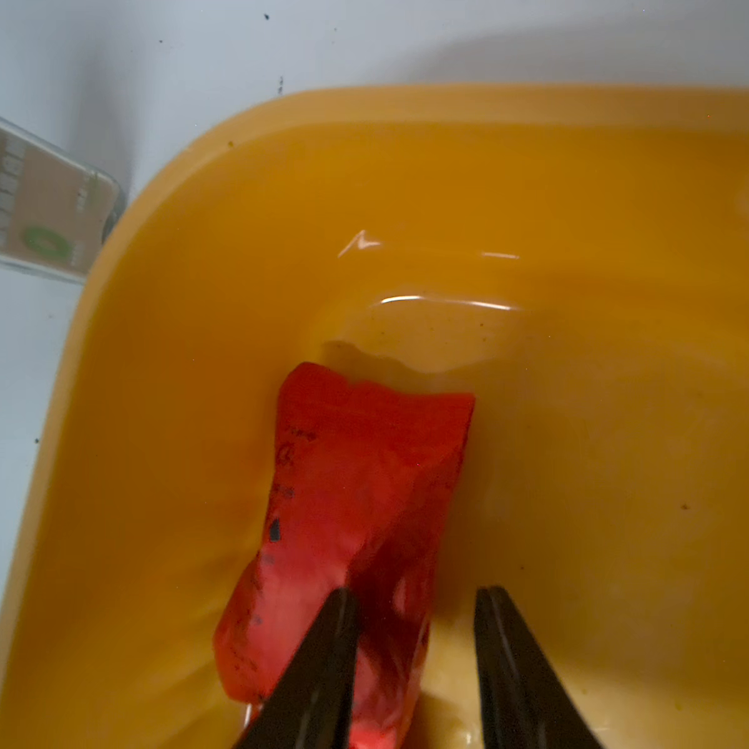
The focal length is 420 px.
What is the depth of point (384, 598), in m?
0.091
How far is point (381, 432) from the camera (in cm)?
10.0
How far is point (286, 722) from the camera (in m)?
0.060
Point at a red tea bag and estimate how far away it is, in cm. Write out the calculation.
Position in the image: (369, 445)
Opposite edges: (262, 542), (434, 576)
Size in the image = √((434 − 262)² + (576 − 542)²) = 175 px
Real size ≈ 4.0 cm
Depth = focal length × real size / size in the image = 420 × 4.0 / 175 = 9.6 cm
